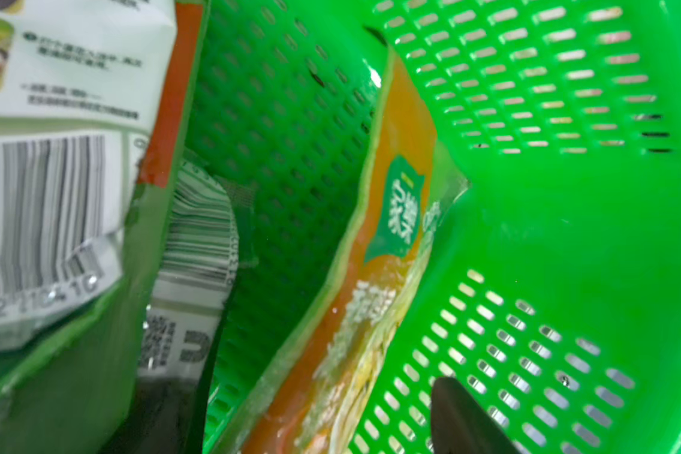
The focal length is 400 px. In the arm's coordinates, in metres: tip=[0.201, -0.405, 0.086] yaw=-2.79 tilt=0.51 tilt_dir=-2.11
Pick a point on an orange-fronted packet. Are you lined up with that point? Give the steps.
Orange-fronted packet: pixel (367, 297)
Where the gripper would land: (306, 401)
Gap right in the picture ≈ 0.012 m
Gap up in the picture ≈ 0.024 m
Picture right, in the arm's axes = (cos(yaw), sin(yaw)) = (cos(-2.79), sin(-2.79)) = (-0.939, -0.344)
Picture up, in the arm's axes = (-sin(yaw), cos(yaw)) = (0.344, -0.939)
Move = gap right × picture right + gap up × picture up = 0.012 × (-0.939, -0.344) + 0.024 × (0.344, -0.939) = (-0.003, -0.027) m
Target = tip + move = (0.201, -0.405) + (-0.003, -0.027) = (0.198, -0.432) m
Length of the move = √((-0.003)² + (-0.027)²) = 0.027 m
Lined up (within 0.02 m)? 0.027 ≥ 0.02, so no
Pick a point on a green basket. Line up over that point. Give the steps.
Green basket: pixel (610, 197)
Where the gripper would land: (306, 401)
Gap right in the picture ≈ 0.123 m
Gap up in the picture ≈ 0.033 m
Picture right, in the arm's axes = (cos(yaw), sin(yaw)) = (cos(-2.79), sin(-2.79)) = (-0.939, -0.344)
Picture up, in the arm's axes = (-sin(yaw), cos(yaw)) = (0.344, -0.939)
Move = gap right × picture right + gap up × picture up = 0.123 × (-0.939, -0.344) + 0.033 × (0.344, -0.939) = (-0.104, -0.073) m
Target = tip + move = (0.201, -0.405) + (-0.104, -0.073) = (0.097, -0.478) m
Length of the move = √((-0.104)² + (-0.073)²) = 0.127 m
Lined up already (within 0.02 m)? 0.127 ≥ 0.02, so no
